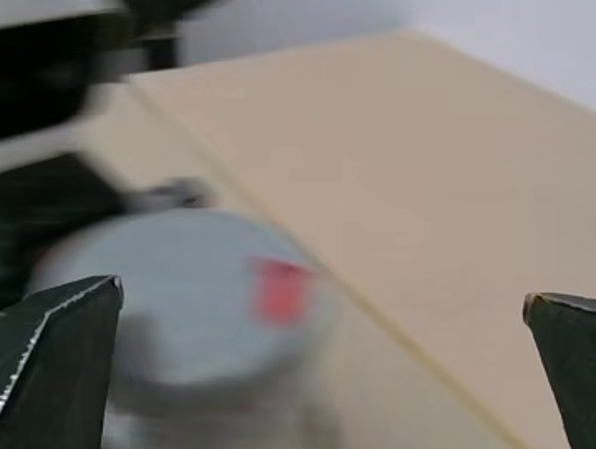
[request] How far away from the viewer does the spot at [560, 310] sit? [millimetres]
[reply] 93 mm
[request] Give the depth of the spot at [550, 363] relative to the camera. [millimetres]
[reply] 96 mm
[request] Give me the range from the camera to the spot at [90, 318]. [millimetres]
[reply] 84 mm
[request] is the spot at [186, 341] further away than 54 mm from cam
Answer yes or no.
[reply] yes
[request] Tell me how far into the scene the spot at [271, 321] sits, measured from the camera. [millimetres]
[reply] 110 mm
[request] At what distance from the camera does the spot at [269, 333] appear? [millimetres]
[reply] 108 mm
[request] Is the spot at [213, 361] out past 40 mm from the camera? Answer yes or no.
[reply] yes
[request] Straight-line distance, the spot at [269, 333] to the spot at [90, 318]? [millimetres]
[reply] 33 mm
